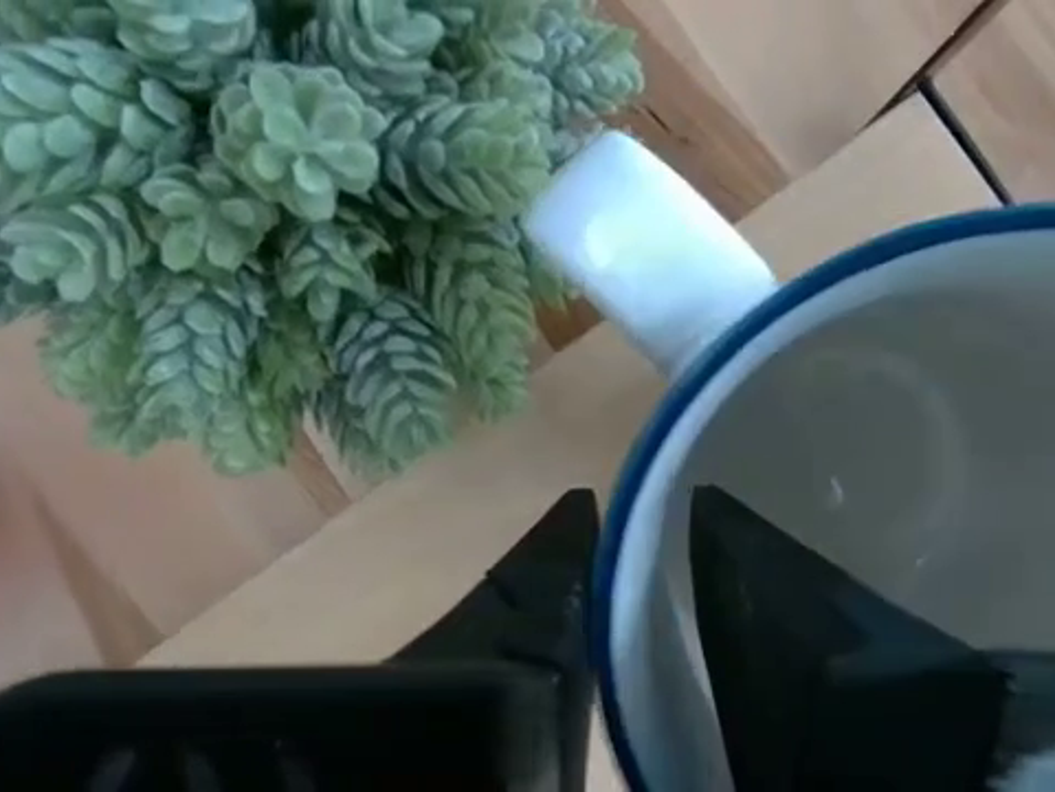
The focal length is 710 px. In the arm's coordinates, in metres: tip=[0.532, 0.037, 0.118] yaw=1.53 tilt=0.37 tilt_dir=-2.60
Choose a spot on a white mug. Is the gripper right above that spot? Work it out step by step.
White mug: pixel (886, 427)
Spot straight below the gripper: (650, 516)
Offset right in the picture ≈ 0.043 m
Offset up in the picture ≈ 0.011 m
Picture right, in the arm's axes = (cos(yaw), sin(yaw)) = (cos(1.53), sin(1.53)) = (0.041, 0.999)
Picture up, in the arm's axes = (-sin(yaw), cos(yaw)) = (-0.999, 0.041)
Move = offset right × picture right + offset up × picture up = 0.043 × (0.041, 0.999) + 0.011 × (-0.999, 0.041) = (-0.009, 0.043) m
Goal = tip + move = (0.532, 0.037) + (-0.009, 0.043) = (0.523, 0.080) m
Length of the move = √((-0.009)² + 0.043²) = 0.044 m
Lined up (within 0.02 m)? 0.044 ≥ 0.02, so no
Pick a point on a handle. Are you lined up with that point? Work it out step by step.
Handle: pixel (634, 234)
Spot straight below the gripper: (650, 516)
Offset right in the picture ≈ 0.000 m
Offset up in the picture ≈ 0.038 m
Picture right, in the arm's axes = (cos(yaw), sin(yaw)) = (cos(1.53), sin(1.53)) = (0.041, 0.999)
Picture up, in the arm's axes = (-sin(yaw), cos(yaw)) = (-0.999, 0.041)
Move = offset right × picture right + offset up × picture up = 0.000 × (0.041, 0.999) + 0.038 × (-0.999, 0.041) = (-0.038, 0.002) m
Goal = tip + move = (0.532, 0.037) + (-0.038, 0.002) = (0.494, 0.039) m
Length of the move = √((-0.038)² + 0.002²) = 0.038 m
Lined up (within 0.02 m)? 0.038 ≥ 0.02, so no
